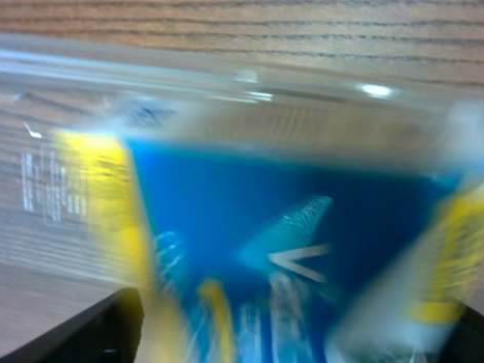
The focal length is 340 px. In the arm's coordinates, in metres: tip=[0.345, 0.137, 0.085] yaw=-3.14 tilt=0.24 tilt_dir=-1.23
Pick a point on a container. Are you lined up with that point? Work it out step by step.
Container: at (35, 86)
Going straight down, the gripper lands at: (290, 213)
Gap right in the image: about -0.146 m
Gap up in the image: about 0.069 m
Image right, in the arm's axes = (cos(yaw), sin(yaw)) = (cos(-3.14), sin(-3.14)) = (-1.000, -0.002)
Image up, in the arm's axes = (-sin(yaw), cos(yaw)) = (0.002, -1.000)
Move = gap right * image right + gap up * image up = -0.146 * (-1.000, -0.002) + 0.069 * (0.002, -1.000) = (0.146, -0.069) m
Target = tip + move = (0.345, 0.137) + (0.146, -0.069) = (0.491, 0.068) m
Length of the move = sqrt(0.146^2 + (-0.069)^2) = 0.161 m
Lined up (within 0.02 m)? 0.161 >= 0.02, so no
